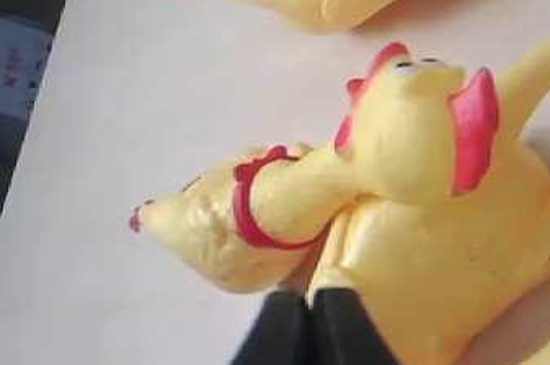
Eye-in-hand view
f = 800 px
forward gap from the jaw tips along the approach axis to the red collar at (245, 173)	25 cm
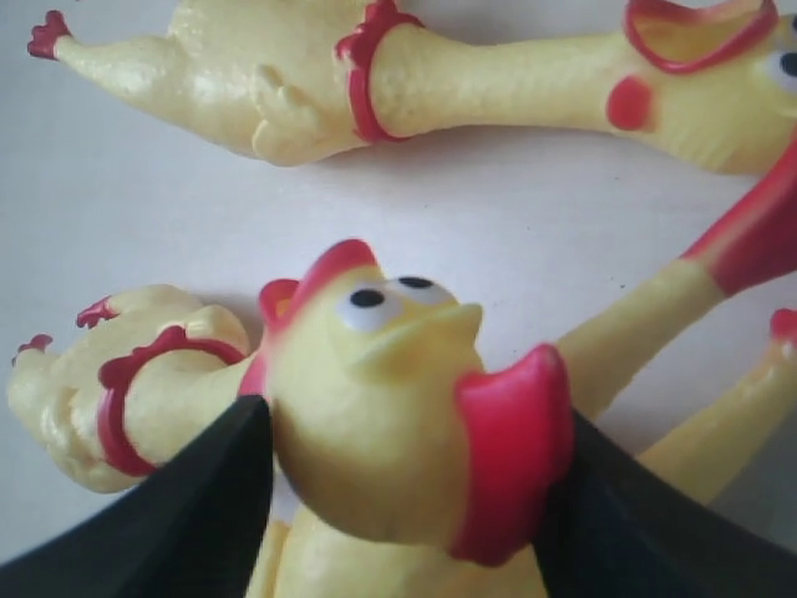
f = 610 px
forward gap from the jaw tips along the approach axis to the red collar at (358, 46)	12 cm
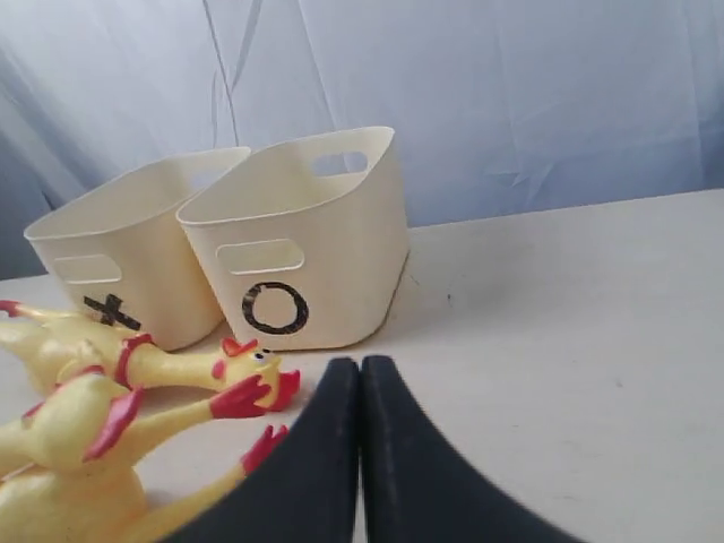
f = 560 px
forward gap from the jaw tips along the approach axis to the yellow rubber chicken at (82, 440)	15 cm
